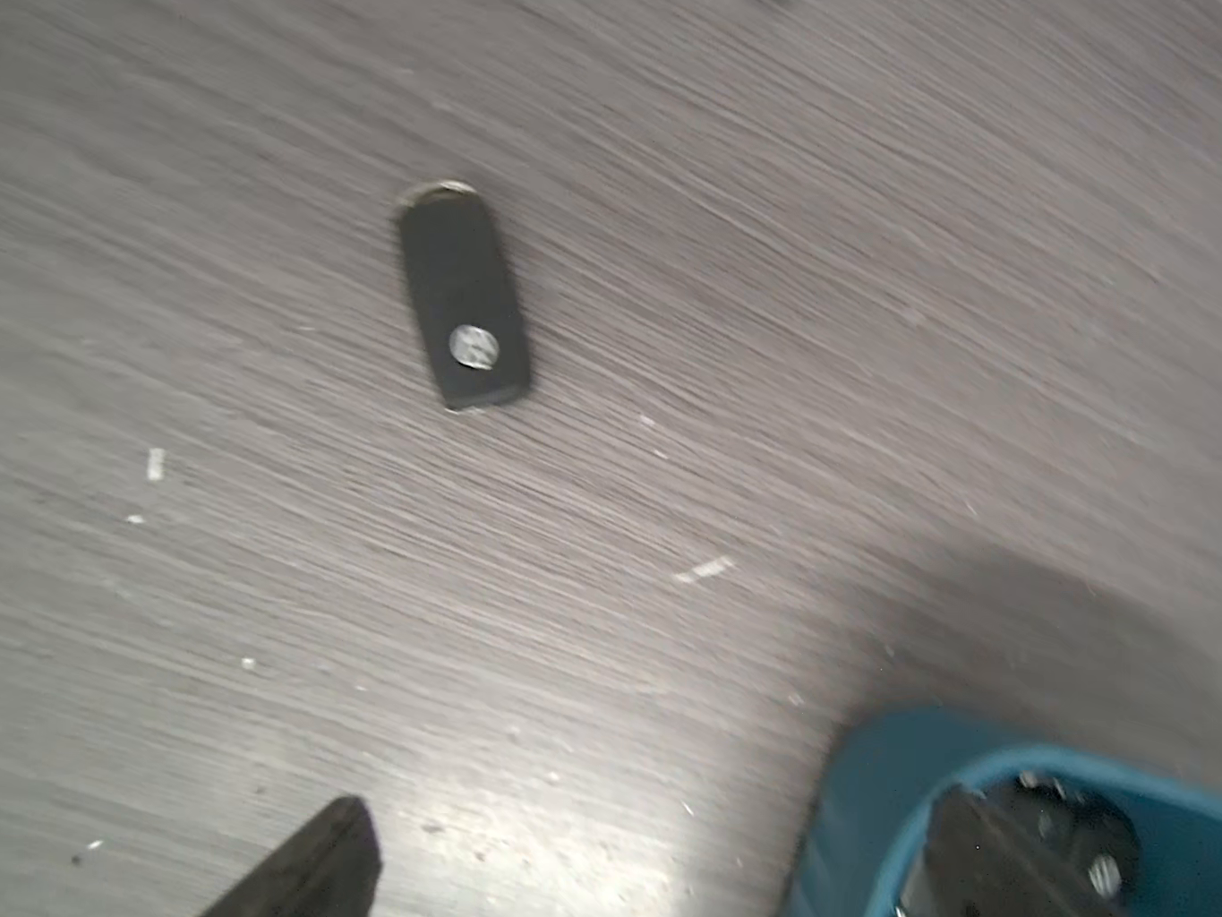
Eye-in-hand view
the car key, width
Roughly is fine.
About 3 cm

